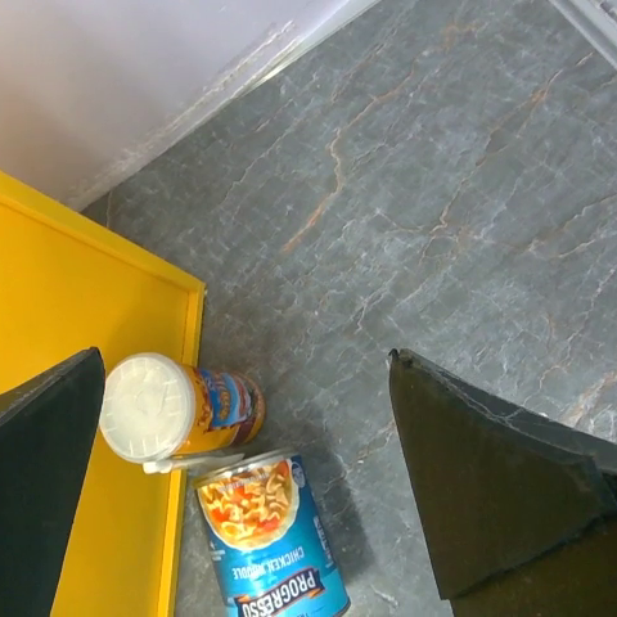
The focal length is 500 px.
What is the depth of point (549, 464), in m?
0.072
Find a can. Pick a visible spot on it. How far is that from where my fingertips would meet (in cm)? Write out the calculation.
Where the fingertips would meet: at (244, 366), depth ≈ 14.9 cm
Can: at (271, 559), depth ≈ 31.9 cm
Ahead = object depth - fingertip depth = 31.9 - 14.9 = 17.0 cm
Right of the fingertips ≈ 1.5 cm
Down from the fingertips ≈ 14.3 cm
Straight-line distance = sqrt(ahead^2 + right^2 + down^2) = sqrt(17.0^2 + 1.5^2 + 14.3^2) = 22.3 cm
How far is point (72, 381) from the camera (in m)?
0.125
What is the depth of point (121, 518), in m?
0.356
